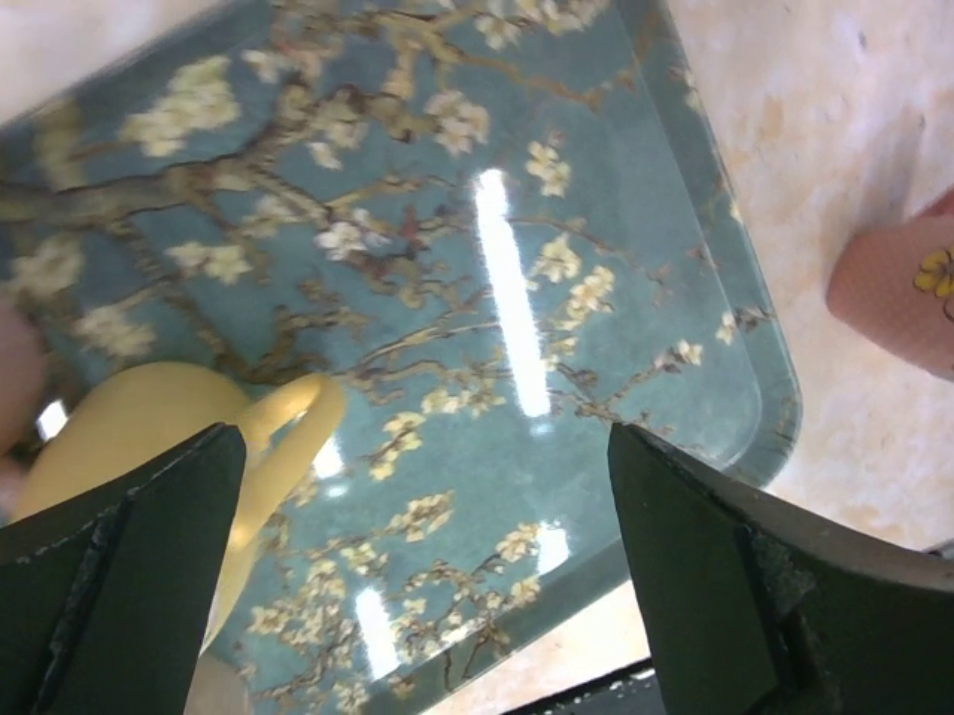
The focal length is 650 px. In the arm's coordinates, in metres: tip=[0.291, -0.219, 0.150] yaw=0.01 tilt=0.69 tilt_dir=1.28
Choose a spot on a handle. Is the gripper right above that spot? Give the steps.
Handle: at (309, 398)
Where the gripper would land: (350, 338)
Gap right in the image ~ -0.020 m
Gap up in the image ~ -0.014 m
Image right, in the arm's axes = (cos(yaw), sin(yaw)) = (cos(0.01), sin(0.01)) = (1.000, 0.010)
Image up, in the arm's axes = (-sin(yaw), cos(yaw)) = (-0.010, 1.000)
Move = gap right * image right + gap up * image up = -0.020 * (1.000, 0.010) + (-0.014) * (-0.010, 1.000) = (-0.020, -0.014) m
Target = tip + move = (0.291, -0.219) + (-0.020, -0.014) = (0.271, -0.233) m
Distance to move = sqrt((-0.020)**2 + (-0.014)**2) = 0.024 m
Lined up (within 0.02 m)? 0.024 >= 0.02, so no
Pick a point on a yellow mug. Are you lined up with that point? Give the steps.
Yellow mug: at (160, 401)
Where the gripper would land: (350, 338)
Gap right in the image ~ -0.072 m
Gap up in the image ~ -0.013 m
Image right, in the arm's axes = (cos(yaw), sin(yaw)) = (cos(0.01), sin(0.01)) = (1.000, 0.010)
Image up, in the arm's axes = (-sin(yaw), cos(yaw)) = (-0.010, 1.000)
Move = gap right * image right + gap up * image up = -0.072 * (1.000, 0.010) + (-0.013) * (-0.010, 1.000) = (-0.072, -0.014) m
Target = tip + move = (0.291, -0.219) + (-0.072, -0.014) = (0.219, -0.233) m
Distance to move = sqrt((-0.072)**2 + (-0.014)**2) = 0.073 m
Lined up (within 0.02 m)? 0.073 >= 0.02, so no
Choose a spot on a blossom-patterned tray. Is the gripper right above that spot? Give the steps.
Blossom-patterned tray: at (388, 192)
Where the gripper would land: (350, 338)
Gap right in the image ~ 0.017 m
Gap up in the image ~ 0.060 m
Image right, in the arm's axes = (cos(yaw), sin(yaw)) = (cos(0.01), sin(0.01)) = (1.000, 0.010)
Image up, in the arm's axes = (-sin(yaw), cos(yaw)) = (-0.010, 1.000)
Move = gap right * image right + gap up * image up = 0.017 * (1.000, 0.010) + 0.060 * (-0.010, 1.000) = (0.016, 0.060) m
Target = tip + move = (0.291, -0.219) + (0.016, 0.060) = (0.307, -0.159) m
Distance to move = sqrt(0.016**2 + 0.060**2) = 0.062 m
Lined up (within 0.02 m)? 0.062 >= 0.02, so no
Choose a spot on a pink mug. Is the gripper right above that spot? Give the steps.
Pink mug: at (936, 282)
Where the gripper would land: (350, 338)
Gap right in the image ~ 0.234 m
Gap up in the image ~ 0.025 m
Image right, in the arm's axes = (cos(yaw), sin(yaw)) = (cos(0.01), sin(0.01)) = (1.000, 0.010)
Image up, in the arm's axes = (-sin(yaw), cos(yaw)) = (-0.010, 1.000)
Move = gap right * image right + gap up * image up = 0.234 * (1.000, 0.010) + 0.025 * (-0.010, 1.000) = (0.234, 0.027) m
Target = tip + move = (0.291, -0.219) + (0.234, 0.027) = (0.525, -0.192) m
Distance to move = sqrt(0.234**2 + 0.027**2) = 0.236 m
Lined up (within 0.02 m)? 0.236 >= 0.02, so no
